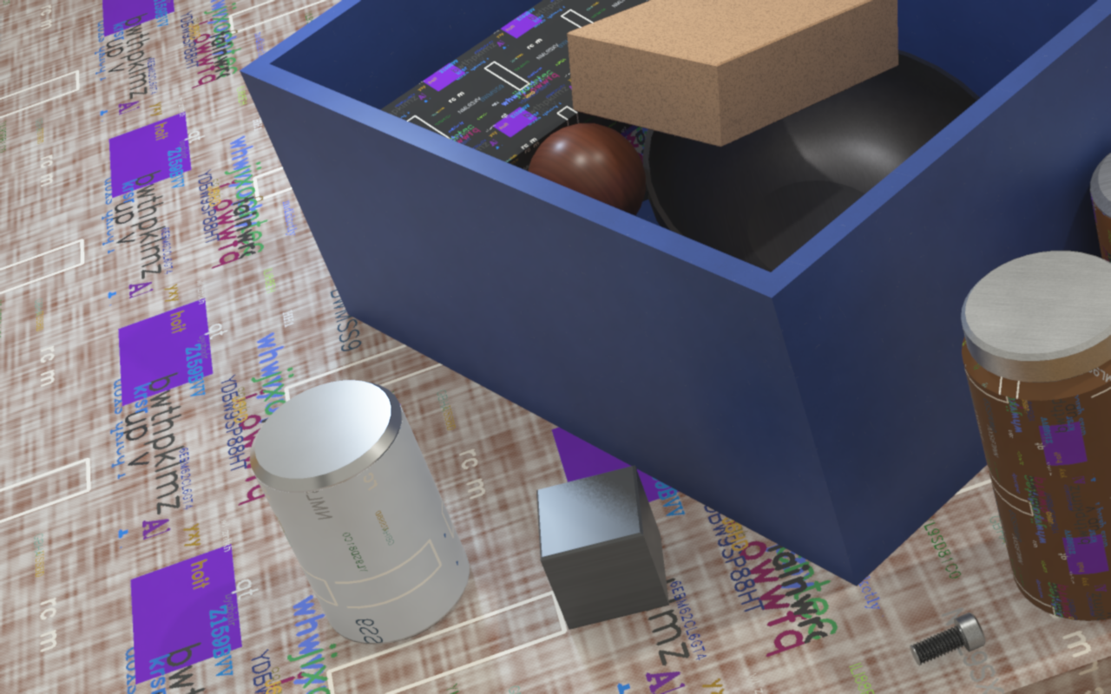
need distance the can located at (361, 511) to the block located at (601, 547)
No need to be exact.
Answer: approx. 110 mm
Distance, the bolt located at (950, 639) to the jar located at (1048, 422)? No need to be exact.
Answer: approx. 125 mm
Let me know the depth of the bolt located at (950, 639). No need to be exact.
Answer: approx. 956 mm
The can located at (361, 511): how much farther than the jar located at (1048, 422)? No need to be exact.
Answer: approx. 136 mm
How far back from the lens is the block located at (601, 547)? No need to be exact.
Answer: approx. 1010 mm
How far is pixel (964, 4) away from pixel (346, 225)? No need to be exact.
Answer: approx. 348 mm
